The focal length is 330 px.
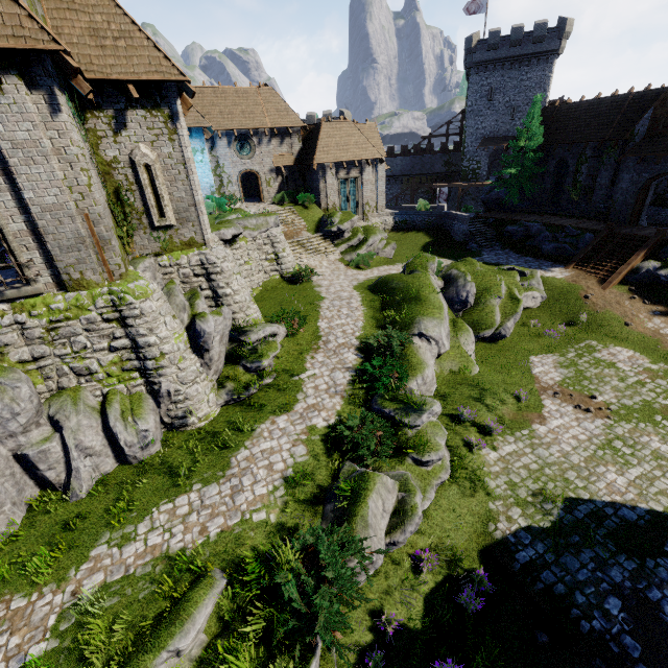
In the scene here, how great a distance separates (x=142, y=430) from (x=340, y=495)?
21.0 ft

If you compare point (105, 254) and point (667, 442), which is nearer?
point (105, 254)

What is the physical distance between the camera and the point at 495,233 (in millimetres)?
31203

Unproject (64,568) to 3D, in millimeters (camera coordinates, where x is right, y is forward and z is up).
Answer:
(-6475, 8016, -5623)

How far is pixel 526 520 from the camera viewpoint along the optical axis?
10.3 meters

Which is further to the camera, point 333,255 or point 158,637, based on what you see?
point 333,255

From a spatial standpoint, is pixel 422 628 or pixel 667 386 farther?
pixel 667 386

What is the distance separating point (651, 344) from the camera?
18078 millimetres

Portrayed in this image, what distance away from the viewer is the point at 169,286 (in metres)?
12.4

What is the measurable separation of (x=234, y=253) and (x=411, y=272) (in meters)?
10.8

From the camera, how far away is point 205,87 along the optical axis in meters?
27.4

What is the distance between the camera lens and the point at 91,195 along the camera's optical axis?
9.45 m

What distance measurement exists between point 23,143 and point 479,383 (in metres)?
17.7

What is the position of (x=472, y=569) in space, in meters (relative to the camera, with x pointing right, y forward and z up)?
(3.93, 9.50, -6.69)

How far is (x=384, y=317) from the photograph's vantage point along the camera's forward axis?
17422mm

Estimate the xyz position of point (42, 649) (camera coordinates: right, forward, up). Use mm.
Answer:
(-5834, 6680, -6314)

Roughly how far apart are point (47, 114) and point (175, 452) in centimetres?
993

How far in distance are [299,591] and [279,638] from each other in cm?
82

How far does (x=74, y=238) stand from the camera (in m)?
9.48

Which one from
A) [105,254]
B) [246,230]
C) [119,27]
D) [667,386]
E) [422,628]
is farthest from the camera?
[246,230]

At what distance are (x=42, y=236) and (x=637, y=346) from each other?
85.9 ft

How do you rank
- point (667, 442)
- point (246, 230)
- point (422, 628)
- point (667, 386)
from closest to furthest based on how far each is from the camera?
point (422, 628)
point (667, 442)
point (667, 386)
point (246, 230)

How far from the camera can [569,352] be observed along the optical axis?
18.2 meters
